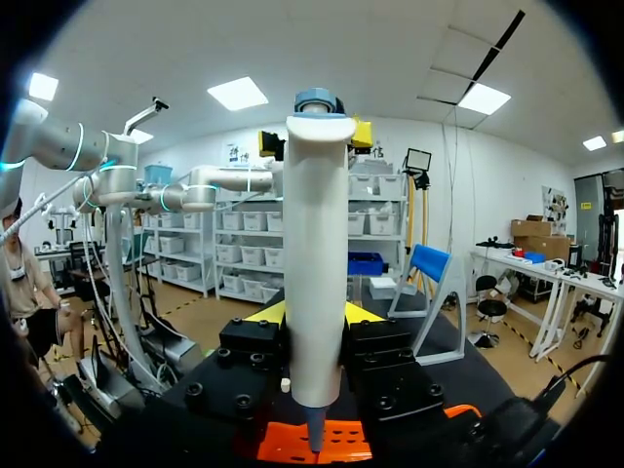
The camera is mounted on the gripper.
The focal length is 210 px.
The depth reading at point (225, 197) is 2.47 m.
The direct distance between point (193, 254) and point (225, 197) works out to 1.19 m.
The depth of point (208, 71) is 1.47 m.
